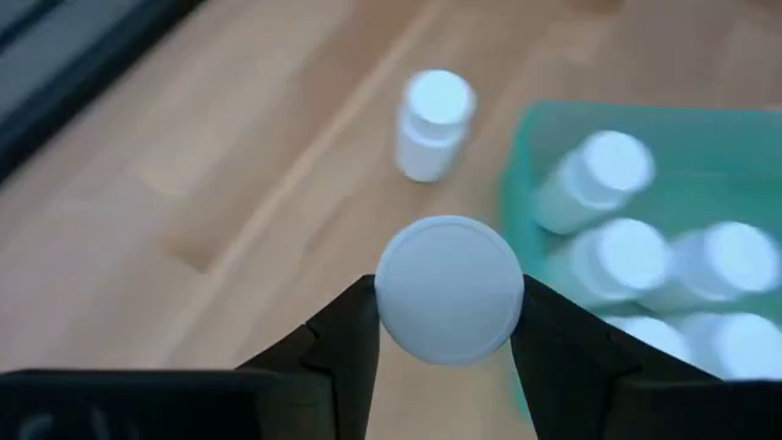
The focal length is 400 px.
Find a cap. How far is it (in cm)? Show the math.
Position in the image: (449, 279)
Edges: (449, 216), (449, 363)
Apparent size = 363 − 216 = 147 px
Physical size ≈ 3.3 cm
Depth = focal length × physical size ÷ apparent size = 400 × 3.3 ÷ 147 = 9.0 cm
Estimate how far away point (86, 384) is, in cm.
3.7
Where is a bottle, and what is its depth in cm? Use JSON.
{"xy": [604, 171], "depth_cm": 20.3}
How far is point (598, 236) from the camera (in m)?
0.19
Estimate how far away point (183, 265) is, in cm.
23.7
